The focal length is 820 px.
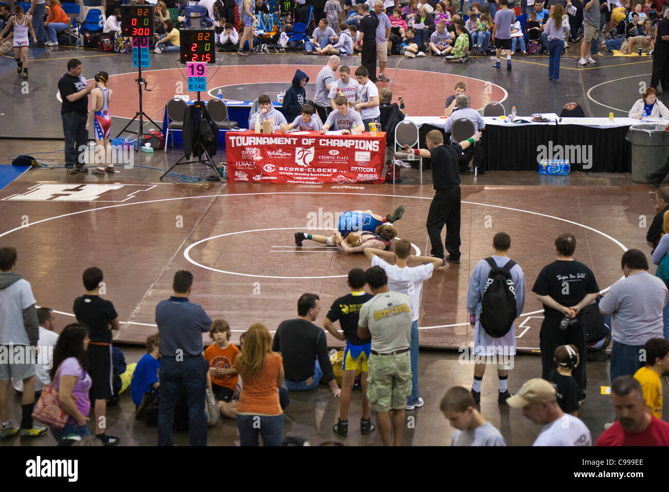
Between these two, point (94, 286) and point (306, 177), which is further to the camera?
point (306, 177)

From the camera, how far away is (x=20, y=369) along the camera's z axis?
7.46 m

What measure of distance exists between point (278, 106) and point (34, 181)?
17.4 ft

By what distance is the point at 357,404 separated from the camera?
813cm

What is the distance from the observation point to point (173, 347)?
6836 mm

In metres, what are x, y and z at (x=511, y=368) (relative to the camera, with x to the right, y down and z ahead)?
(1.80, 1.24, 8.38)

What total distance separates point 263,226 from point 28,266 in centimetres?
359

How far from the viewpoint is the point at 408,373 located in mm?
6980

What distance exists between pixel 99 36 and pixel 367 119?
541 inches

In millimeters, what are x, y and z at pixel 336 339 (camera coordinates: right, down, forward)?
(21, 1080, 9469)

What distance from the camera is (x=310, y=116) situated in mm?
15727

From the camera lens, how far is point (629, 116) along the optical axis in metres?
16.7

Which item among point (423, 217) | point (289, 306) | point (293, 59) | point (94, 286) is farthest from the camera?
point (293, 59)

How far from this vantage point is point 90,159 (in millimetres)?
16688

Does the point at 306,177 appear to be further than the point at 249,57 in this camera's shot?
No

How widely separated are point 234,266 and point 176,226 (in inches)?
80.8

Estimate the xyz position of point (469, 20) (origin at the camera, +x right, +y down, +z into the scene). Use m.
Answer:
(4.30, -7.20, 26.33)

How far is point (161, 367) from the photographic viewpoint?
693 cm

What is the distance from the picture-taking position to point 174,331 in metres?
6.83

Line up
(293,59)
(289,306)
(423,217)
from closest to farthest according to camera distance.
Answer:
(289,306) → (423,217) → (293,59)

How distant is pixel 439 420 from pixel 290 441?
2.79 meters

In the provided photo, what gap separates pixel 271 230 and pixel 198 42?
516 centimetres
